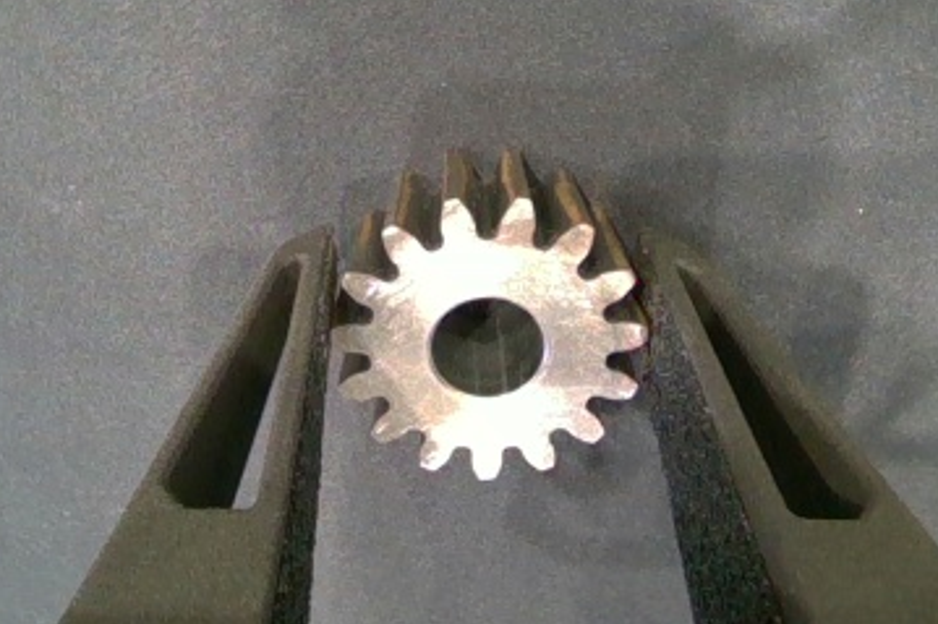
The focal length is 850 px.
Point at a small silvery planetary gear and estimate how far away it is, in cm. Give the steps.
Location: (489, 280)
Opposite edges: (344, 286), (641, 343)
Span in the image = √((641 - 344)² + (343 - 286)²) = 302 px
True span ≈ 4.2 cm
Depth = focal length × true span / span in the image = 850 × 4.2 / 302 = 11.8 cm
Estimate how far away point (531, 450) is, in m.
0.126
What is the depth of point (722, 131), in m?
0.124
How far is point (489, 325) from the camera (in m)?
0.129
